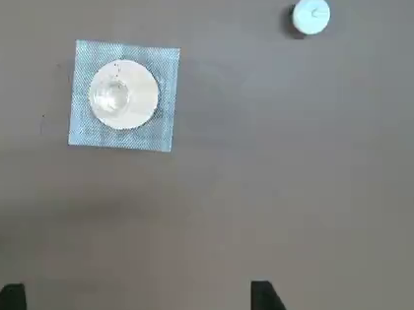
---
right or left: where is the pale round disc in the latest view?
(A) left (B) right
A
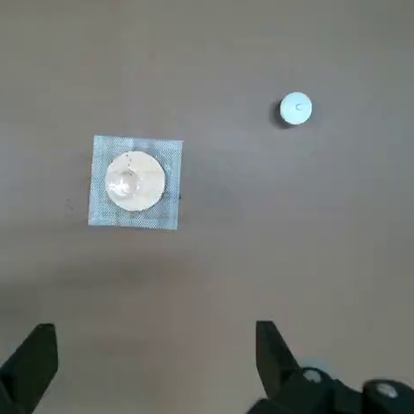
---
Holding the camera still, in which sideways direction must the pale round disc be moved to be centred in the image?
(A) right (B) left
A
